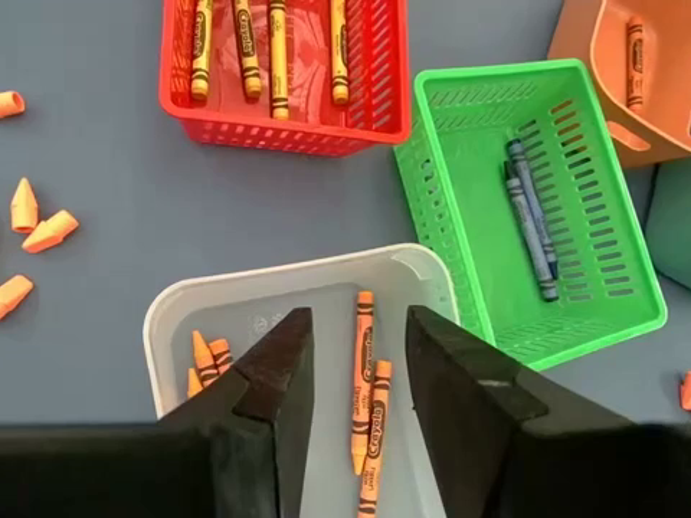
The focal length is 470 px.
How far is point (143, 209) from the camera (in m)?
0.235
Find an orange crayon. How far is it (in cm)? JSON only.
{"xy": [206, 366], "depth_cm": 22.3}
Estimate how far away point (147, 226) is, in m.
0.234
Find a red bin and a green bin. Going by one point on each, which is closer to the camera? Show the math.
Red bin: pixel (331, 130), depth ~ 20.8 cm
Green bin: pixel (484, 105), depth ~ 26.9 cm
Compare the depths: 20.8 < 26.9
Closer to the camera: red bin
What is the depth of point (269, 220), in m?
0.252
